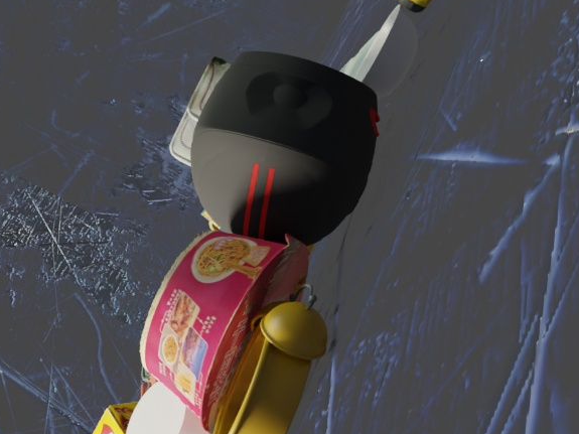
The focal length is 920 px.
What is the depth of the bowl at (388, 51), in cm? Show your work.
Endpoints: (410, 12), (357, 79)
Physical size ≈ 9.0 cm
Size in pixels = √((410 - 357)² + (79 - 12)²) = 85 px
Distance = focal length · physical size / size in pixels = 920 · 9.0 / 85 = 97.4 cm
